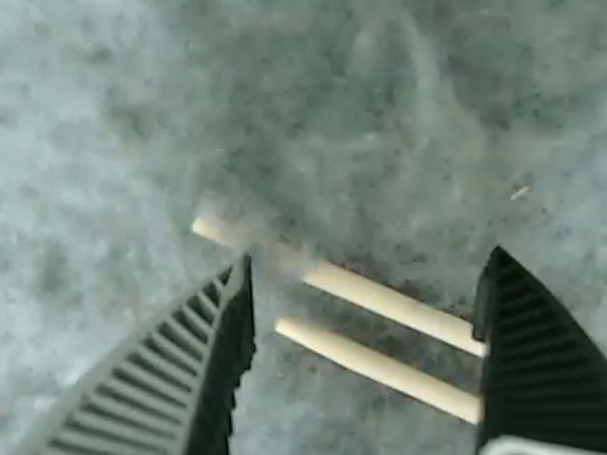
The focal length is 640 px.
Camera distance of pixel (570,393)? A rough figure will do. Its depth is about 88 millimeters.
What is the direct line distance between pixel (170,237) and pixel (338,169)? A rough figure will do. 35 millimeters or so.
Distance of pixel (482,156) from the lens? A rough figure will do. Pixel (482,156) sits about 120 millimeters away.
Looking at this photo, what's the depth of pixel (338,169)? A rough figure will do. 120 millimeters.
